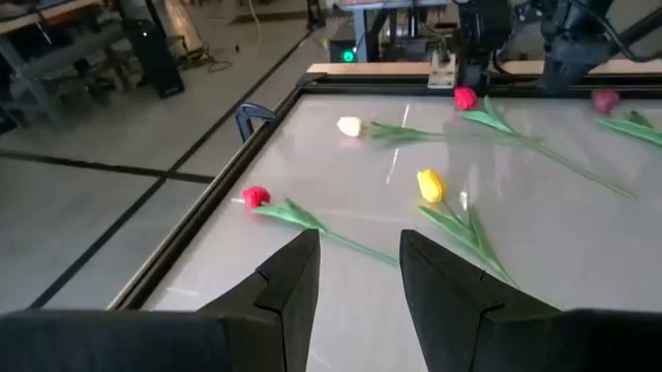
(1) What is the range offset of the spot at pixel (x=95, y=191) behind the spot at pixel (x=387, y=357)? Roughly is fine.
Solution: 1817mm.
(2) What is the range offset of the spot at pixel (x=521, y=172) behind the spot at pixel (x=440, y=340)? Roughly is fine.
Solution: 403mm.
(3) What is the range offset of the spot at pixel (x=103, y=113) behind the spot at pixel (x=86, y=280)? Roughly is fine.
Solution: 1496mm.
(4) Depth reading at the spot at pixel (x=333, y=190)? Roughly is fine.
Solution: 504mm.
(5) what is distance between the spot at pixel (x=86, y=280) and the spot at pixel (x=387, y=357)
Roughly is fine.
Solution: 1769mm.
